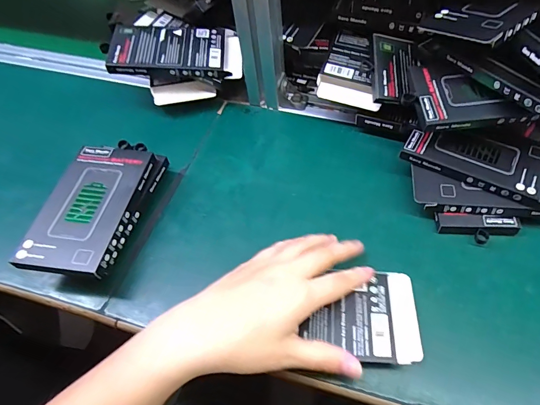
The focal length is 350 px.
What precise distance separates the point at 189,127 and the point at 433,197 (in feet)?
0.966

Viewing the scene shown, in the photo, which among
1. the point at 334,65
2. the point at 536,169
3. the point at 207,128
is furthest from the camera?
the point at 207,128

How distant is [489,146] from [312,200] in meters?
0.189

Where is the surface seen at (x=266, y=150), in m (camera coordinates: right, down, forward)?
(-0.003, -0.061, 0.416)

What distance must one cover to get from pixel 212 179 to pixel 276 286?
0.173 metres

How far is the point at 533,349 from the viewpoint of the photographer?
0.266 m

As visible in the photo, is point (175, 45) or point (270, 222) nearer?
point (270, 222)

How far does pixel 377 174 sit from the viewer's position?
382mm

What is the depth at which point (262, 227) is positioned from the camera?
0.353m

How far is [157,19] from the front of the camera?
47.5cm

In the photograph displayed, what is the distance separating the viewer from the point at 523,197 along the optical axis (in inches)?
11.93

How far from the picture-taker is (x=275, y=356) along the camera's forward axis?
247 mm

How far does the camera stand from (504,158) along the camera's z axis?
32.5 cm

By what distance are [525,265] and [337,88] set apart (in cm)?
26.5

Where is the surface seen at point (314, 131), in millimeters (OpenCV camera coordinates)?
(56, -88, 429)

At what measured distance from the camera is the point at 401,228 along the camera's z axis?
1.121 feet

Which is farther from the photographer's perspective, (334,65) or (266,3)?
(334,65)

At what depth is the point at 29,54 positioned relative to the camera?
0.561 meters

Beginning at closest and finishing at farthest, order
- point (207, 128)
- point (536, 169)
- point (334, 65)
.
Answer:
point (536, 169) → point (334, 65) → point (207, 128)

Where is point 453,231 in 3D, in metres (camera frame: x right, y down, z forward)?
(0.178, 0.028, 0.324)

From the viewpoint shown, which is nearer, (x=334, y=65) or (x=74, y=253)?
(x=74, y=253)

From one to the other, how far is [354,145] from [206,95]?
196 millimetres

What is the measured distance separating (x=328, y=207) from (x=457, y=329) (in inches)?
6.39
